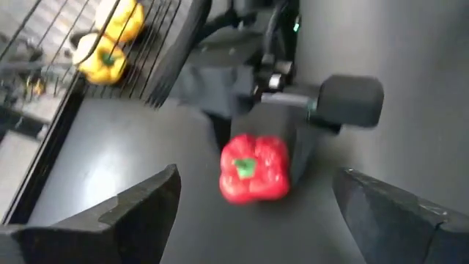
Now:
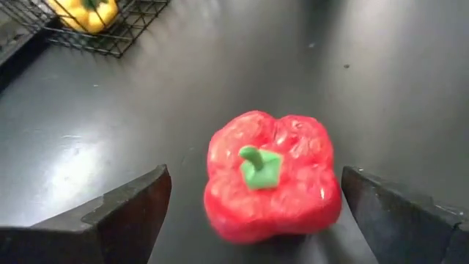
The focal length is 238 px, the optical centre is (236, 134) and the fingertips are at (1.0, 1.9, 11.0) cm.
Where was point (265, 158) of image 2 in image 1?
[248, 160]
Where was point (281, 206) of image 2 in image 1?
[256, 187]
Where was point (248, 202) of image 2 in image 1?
[240, 185]
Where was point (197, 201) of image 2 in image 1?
[214, 182]
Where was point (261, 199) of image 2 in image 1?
[246, 184]
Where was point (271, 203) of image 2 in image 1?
[251, 185]
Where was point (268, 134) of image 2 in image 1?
[250, 149]
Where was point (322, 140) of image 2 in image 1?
[279, 151]
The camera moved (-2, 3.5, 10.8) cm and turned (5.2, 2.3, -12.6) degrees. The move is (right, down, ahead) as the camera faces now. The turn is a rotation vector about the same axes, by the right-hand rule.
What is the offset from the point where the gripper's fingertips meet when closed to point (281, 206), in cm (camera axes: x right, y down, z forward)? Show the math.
Same point in image 1: (256, 187)
Lens distortion: small
Without the rotation = (256, 187) rotated by (-5.2, -2.3, 12.6) degrees = (232, 212)
Parallax in x = 232 - 281 = -49 px
Pixels from centre = 232 - 236 = -4 px
Depth = (focal length × move right - pixels from centre × move ahead) / parallax = (238 × (-2) - (-4) × 10.8) / (-49) = (-476 - (-43.2)) / (-49) = -432.8 / (-49) = 8.8 cm
Right of the camera = (x - centre x) × depth / focal length = (281 - 236) × 8.8 / 238 = 1.7 cm
Down from the camera = (y - centre y) × depth / focal length = (206 - 134) × 8.8 / 238 = 2.7 cm
Offset = (right, down, depth) - fingertips = (1.7, 2.7, 8.8) - (1.0, 1.9, 11.0) = (0.7, 0.8, -2.2) cm
Is that point where the fingertips would close? yes
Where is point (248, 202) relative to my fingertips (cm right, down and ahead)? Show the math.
Same point in image 1: (240, 185)
Lens distortion: small
Without the rotation = (240, 185) rotated by (-5.2, -2.3, 12.6) degrees = (217, 207)
Parallax in x = 217 - 248 = -31 px
Pixels from centre = 217 - 236 = -19 px
Depth = (focal length × move right - pixels from centre × move ahead) / parallax = (238 × (-2) - (-19) × 10.8) / (-31) = (-476 - (-205.2)) / (-31) = -270.8 / (-31) = 8.7 cm
Right of the camera = (x - centre x) × depth / focal length = (248 - 236) × 8.7 / 238 = 0.4 cm
Down from the camera = (y - centre y) × depth / focal length = (202 - 134) × 8.7 / 238 = 2.5 cm
Offset = (right, down, depth) - fingertips = (0.4, 2.5, 8.7) - (1.0, 1.9, 11.0) = (-0.6, 0.6, -2.3) cm
Is that point where the fingertips would close? yes
